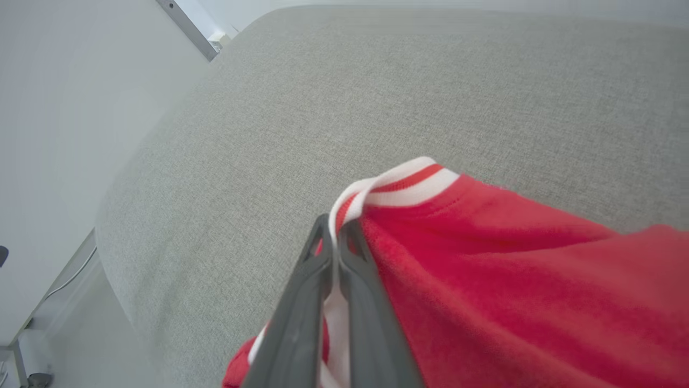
Question: Based on this photo, what's the distance between the point at (x=302, y=21) and the point at (x=553, y=172)? In inches, please.
Answer: 15 in

Question: Is the point at (x=529, y=30) nearer to the camera than the point at (x=531, y=136), or the other way round?
Answer: the point at (x=531, y=136)

Question: How far is the point at (x=510, y=189) from me, looking through this camera? In inches, please.
Answer: 6 in

